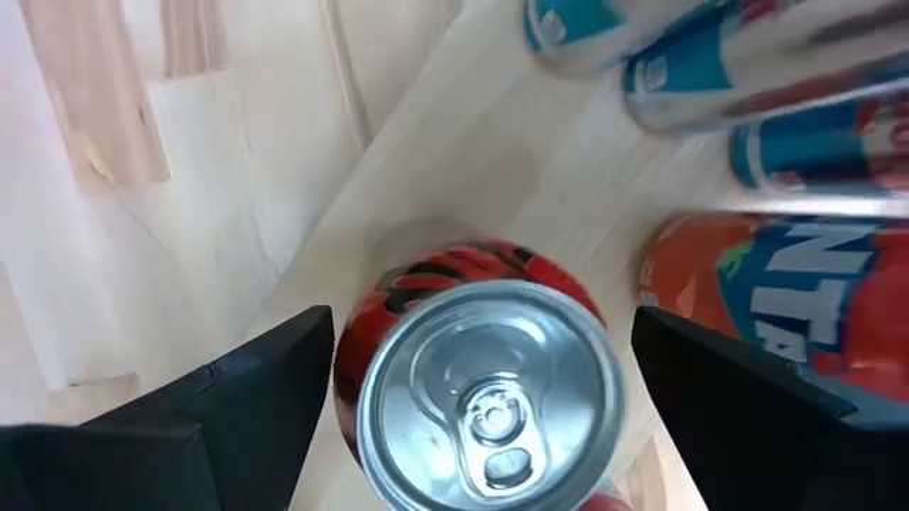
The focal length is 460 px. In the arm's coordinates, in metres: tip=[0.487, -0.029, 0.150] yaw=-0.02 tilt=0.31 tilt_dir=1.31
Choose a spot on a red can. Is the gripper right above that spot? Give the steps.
Red can: at (489, 398)
Where the gripper would land: (496, 330)
Error right in the image: about -0.005 m
Error up in the image: about -0.009 m
Image right, in the arm's axes = (cos(yaw), sin(yaw)) = (cos(-0.02), sin(-0.02)) = (1.000, -0.020)
Image up, in the arm's axes = (-sin(yaw), cos(yaw)) = (0.020, 1.000)
Move = error right * image right + error up * image up = -0.005 * (1.000, -0.020) + (-0.009) * (0.020, 1.000) = (-0.005, -0.009) m
New position = tip + move = (0.487, -0.029) + (-0.005, -0.009) = (0.482, -0.038) m
Length of the move = sqrt((-0.005)^2 + (-0.009)^2) = 0.010 m
Lined up (within 0.02 m)? 0.010 < 0.02, so yes
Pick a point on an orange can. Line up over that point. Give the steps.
Orange can: at (769, 284)
Where the gripper would land: (496, 330)
Error right in the image: about 0.090 m
Error up in the image: about 0.007 m
Image right, in the arm's axes = (cos(yaw), sin(yaw)) = (cos(-0.02), sin(-0.02)) = (1.000, -0.020)
Image up, in the arm's axes = (-sin(yaw), cos(yaw)) = (0.020, 1.000)
Move = error right * image right + error up * image up = 0.090 * (1.000, -0.020) + 0.007 * (0.020, 1.000) = (0.090, 0.005) m
New position = tip + move = (0.487, -0.029) + (0.090, 0.005) = (0.577, -0.024) m
Length of the move = sqrt(0.090^2 + 0.005^2) = 0.090 m
Lined up already (within 0.02 m)? 0.090 >= 0.02, so no
